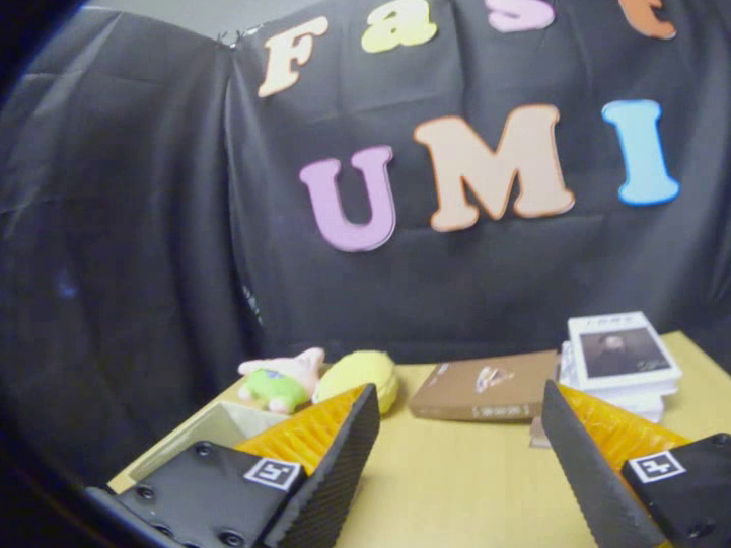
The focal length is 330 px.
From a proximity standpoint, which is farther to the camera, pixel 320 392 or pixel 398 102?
pixel 398 102

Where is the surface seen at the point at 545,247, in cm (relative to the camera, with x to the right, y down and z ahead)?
(43.5, -7.3, 72.2)

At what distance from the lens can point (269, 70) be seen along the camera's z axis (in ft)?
3.086

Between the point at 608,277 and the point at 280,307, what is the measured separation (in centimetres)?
101.3

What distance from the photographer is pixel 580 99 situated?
0.581m

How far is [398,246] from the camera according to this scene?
904 mm

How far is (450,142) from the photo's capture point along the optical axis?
2.504ft

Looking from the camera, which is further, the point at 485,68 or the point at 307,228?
the point at 307,228

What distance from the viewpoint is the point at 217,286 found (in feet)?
3.358

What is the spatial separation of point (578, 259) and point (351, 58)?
94.1 centimetres

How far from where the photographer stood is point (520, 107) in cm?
66.0

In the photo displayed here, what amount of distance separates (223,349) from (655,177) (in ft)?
4.510

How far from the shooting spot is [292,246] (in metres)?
1.045

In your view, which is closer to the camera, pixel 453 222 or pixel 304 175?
pixel 453 222

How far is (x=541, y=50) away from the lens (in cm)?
58.3

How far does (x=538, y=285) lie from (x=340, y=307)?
591mm

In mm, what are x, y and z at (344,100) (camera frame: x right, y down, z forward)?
(-99, -573, 862)
